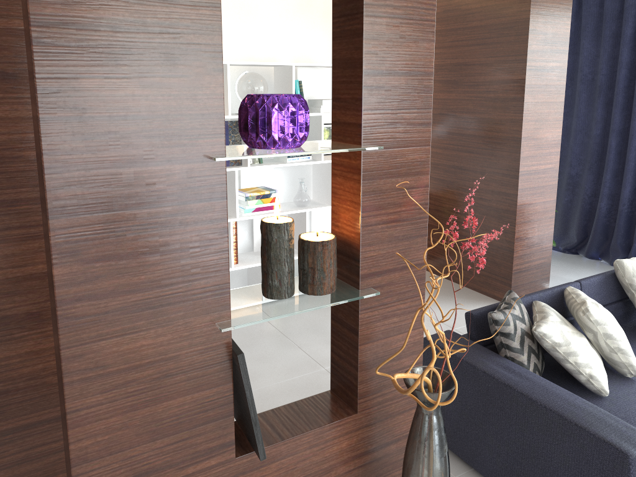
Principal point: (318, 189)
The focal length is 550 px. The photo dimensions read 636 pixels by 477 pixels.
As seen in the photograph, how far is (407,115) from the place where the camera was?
1.09 meters

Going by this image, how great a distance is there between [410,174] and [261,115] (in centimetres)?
34

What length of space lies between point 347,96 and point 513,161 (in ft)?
10.8

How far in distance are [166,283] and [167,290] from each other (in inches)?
0.5

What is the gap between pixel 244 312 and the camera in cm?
99

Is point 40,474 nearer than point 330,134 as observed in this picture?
Yes

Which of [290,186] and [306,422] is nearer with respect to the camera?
[306,422]

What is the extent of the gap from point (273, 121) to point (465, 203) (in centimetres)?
378

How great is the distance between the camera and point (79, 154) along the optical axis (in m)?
0.80

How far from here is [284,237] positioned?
1.03 m

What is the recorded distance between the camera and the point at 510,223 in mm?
4128

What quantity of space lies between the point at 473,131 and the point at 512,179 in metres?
0.52

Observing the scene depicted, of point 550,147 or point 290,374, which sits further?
point 550,147

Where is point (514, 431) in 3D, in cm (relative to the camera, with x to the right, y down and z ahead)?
(77, 95, 215)

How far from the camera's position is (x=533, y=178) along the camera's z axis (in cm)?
411

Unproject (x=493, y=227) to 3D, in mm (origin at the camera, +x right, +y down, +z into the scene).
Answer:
(1368, 297, 4277)

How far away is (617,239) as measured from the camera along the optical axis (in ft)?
16.6

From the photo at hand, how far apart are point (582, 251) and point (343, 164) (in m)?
5.06

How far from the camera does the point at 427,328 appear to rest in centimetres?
381

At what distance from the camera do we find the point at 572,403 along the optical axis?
202 centimetres

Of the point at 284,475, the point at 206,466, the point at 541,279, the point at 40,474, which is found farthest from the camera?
the point at 541,279

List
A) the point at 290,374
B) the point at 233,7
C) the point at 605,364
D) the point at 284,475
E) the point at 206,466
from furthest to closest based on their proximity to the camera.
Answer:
the point at 233,7 > the point at 290,374 > the point at 605,364 > the point at 284,475 > the point at 206,466

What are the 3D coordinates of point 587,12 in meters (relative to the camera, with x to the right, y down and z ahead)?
(2.52, -1.65, 5.13)
